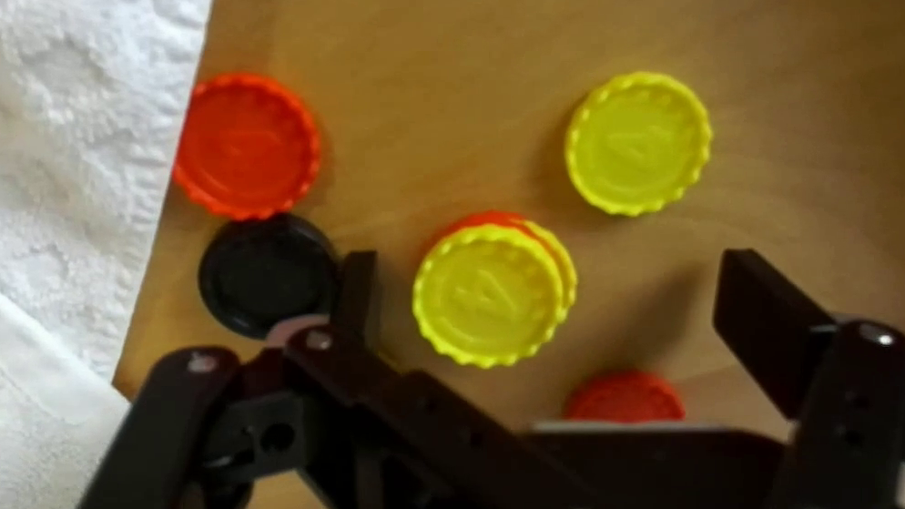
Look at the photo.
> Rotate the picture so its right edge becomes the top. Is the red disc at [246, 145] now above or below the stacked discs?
below
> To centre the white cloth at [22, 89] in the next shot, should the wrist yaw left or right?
left
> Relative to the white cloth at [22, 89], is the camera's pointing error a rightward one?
yes
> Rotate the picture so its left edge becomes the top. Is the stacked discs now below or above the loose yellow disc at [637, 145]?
above
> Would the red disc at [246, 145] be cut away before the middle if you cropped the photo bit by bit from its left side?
yes
